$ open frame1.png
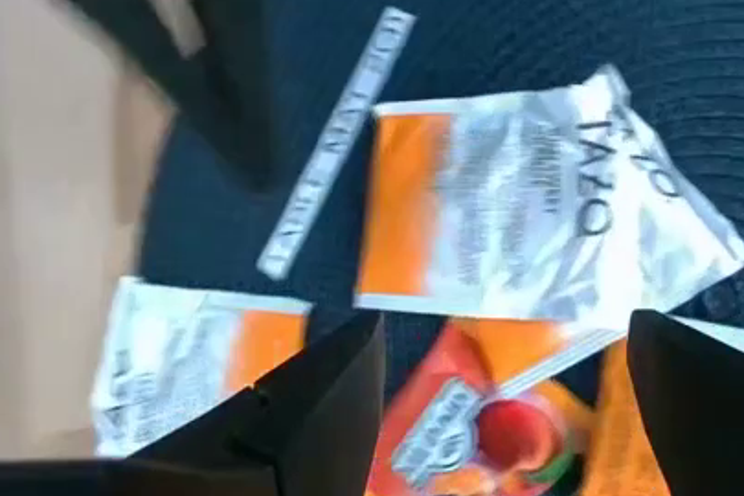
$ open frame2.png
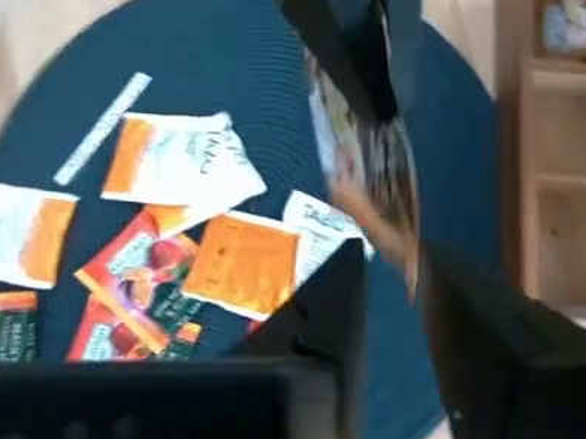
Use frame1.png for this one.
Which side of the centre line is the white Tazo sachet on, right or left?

right

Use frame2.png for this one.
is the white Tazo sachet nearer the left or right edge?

left

